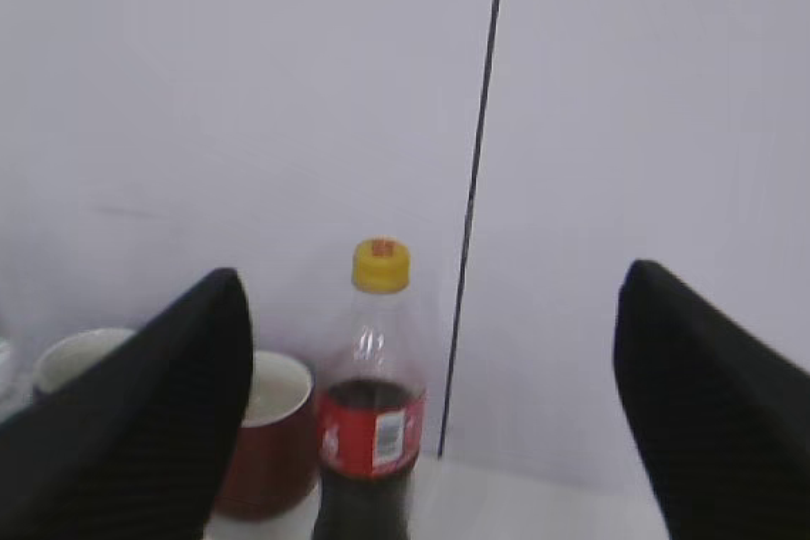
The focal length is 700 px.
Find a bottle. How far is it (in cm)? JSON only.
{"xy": [371, 381], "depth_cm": 39.2}
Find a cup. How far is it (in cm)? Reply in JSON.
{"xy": [273, 469], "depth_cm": 44.8}
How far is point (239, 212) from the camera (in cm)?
50.5
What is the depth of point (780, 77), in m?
0.407
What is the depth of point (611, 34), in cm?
41.2
